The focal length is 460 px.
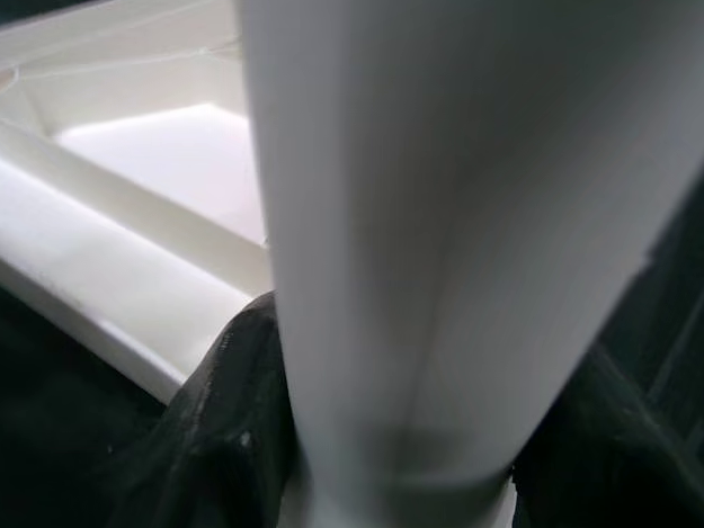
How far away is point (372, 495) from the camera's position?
6.3cm

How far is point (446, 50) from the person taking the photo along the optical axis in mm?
41

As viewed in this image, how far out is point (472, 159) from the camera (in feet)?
0.148

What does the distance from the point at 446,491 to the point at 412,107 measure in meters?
0.050

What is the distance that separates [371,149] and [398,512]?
50mm

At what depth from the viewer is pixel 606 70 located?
41 millimetres

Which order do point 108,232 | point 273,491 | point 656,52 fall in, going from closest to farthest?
point 656,52 < point 273,491 < point 108,232

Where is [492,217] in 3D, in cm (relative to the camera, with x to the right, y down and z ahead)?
(1.5, -0.5, 4.8)

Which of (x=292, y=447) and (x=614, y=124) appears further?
(x=292, y=447)

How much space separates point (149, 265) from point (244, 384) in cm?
13.6

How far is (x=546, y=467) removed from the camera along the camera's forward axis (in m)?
0.061

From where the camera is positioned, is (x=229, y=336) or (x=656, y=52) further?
(x=229, y=336)

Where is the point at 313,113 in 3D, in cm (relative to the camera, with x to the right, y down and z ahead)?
(-0.4, -1.6, 4.8)

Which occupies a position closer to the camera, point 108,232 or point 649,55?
point 649,55

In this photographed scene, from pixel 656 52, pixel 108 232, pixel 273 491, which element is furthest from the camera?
pixel 108 232

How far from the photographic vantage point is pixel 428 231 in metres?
0.050

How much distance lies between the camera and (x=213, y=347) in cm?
6.5

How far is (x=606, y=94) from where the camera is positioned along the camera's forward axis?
0.042 meters

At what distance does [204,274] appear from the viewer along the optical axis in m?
0.175

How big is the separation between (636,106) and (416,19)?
0.023m

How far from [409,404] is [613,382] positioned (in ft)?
0.090

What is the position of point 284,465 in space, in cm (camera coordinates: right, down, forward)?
(-1.0, 2.9, 6.5)
